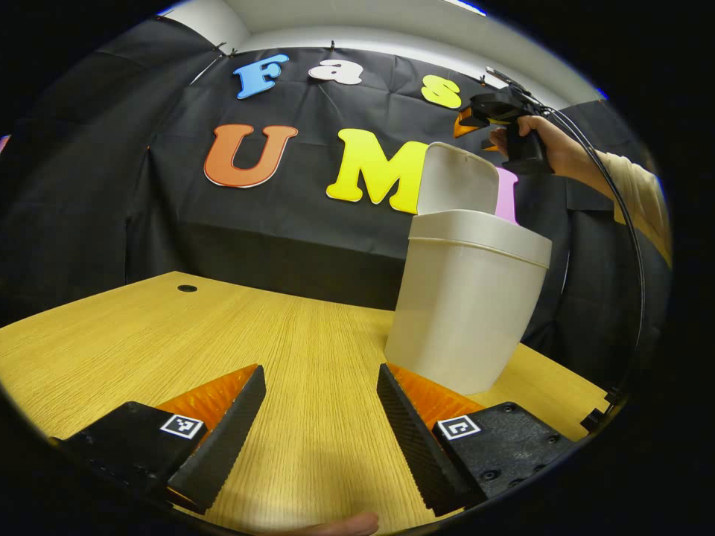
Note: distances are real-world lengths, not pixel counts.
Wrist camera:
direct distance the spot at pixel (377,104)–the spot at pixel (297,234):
629mm
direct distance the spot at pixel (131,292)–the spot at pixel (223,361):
317mm
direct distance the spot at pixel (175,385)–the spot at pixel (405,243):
676mm
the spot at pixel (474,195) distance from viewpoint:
412mm
